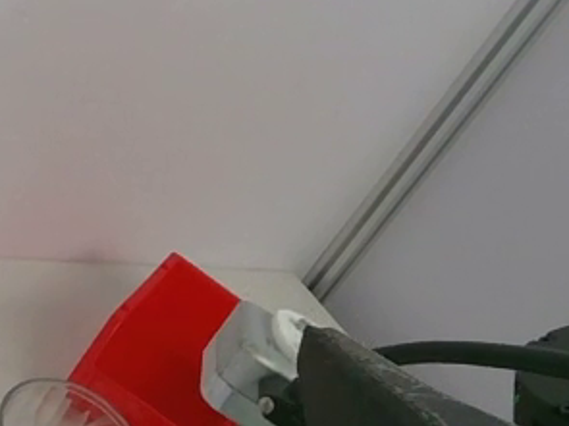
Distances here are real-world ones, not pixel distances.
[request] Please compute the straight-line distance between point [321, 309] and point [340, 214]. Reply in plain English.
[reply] From point [321, 309] to point [340, 214] it is 111 mm.
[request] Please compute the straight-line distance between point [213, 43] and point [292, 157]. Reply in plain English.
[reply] From point [213, 43] to point [292, 157] it is 204 mm.
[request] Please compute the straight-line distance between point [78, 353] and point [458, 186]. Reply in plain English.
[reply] From point [78, 353] to point [458, 186] it is 488 mm.
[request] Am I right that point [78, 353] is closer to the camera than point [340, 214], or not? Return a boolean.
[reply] True
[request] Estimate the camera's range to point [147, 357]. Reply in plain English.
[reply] The picture puts point [147, 357] at a depth of 700 mm.
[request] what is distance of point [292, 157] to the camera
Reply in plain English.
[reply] In this image, the depth of point [292, 157] is roughly 865 mm.
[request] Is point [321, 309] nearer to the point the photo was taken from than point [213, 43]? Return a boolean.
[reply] False
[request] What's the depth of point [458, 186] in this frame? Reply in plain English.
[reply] The camera's distance to point [458, 186] comes out to 972 mm.
